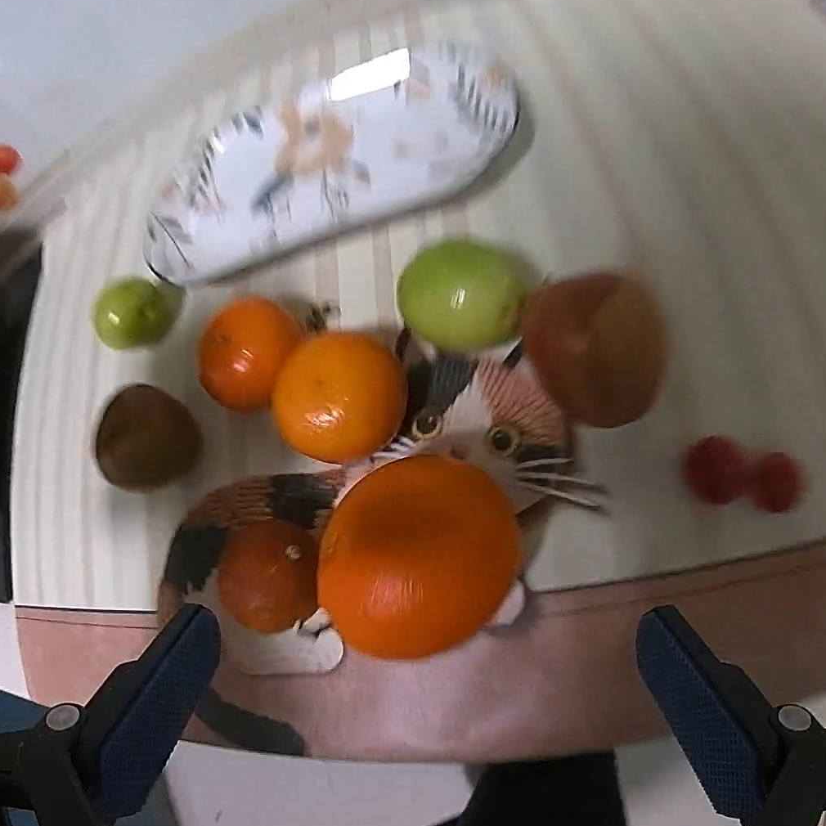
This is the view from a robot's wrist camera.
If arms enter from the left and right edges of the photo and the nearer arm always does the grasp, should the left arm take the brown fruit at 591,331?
no
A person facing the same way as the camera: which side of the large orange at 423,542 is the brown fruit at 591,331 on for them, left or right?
right
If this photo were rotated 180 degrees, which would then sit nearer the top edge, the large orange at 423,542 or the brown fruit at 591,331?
the large orange
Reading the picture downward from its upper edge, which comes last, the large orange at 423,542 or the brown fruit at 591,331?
the large orange
